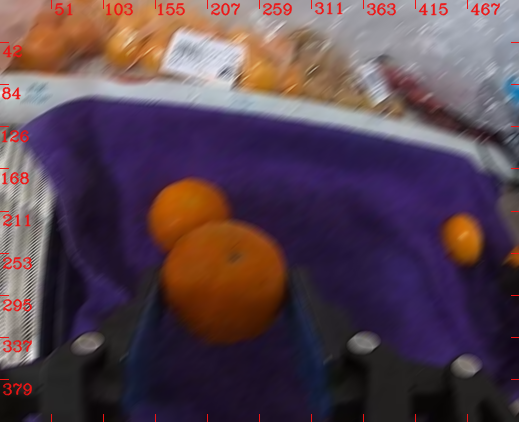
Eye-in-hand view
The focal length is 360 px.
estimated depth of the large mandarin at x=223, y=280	0.105 metres.
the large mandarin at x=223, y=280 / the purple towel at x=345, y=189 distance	0.168 metres.
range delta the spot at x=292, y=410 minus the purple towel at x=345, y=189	-0.095 metres.
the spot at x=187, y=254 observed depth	0.109 metres.
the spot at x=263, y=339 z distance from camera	0.173 metres.
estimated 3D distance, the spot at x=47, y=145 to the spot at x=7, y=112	0.074 metres.
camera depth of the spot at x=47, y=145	0.141 metres.
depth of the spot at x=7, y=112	0.174 metres.
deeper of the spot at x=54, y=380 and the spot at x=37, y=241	The spot at x=37, y=241.
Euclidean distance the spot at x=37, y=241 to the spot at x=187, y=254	0.108 metres.
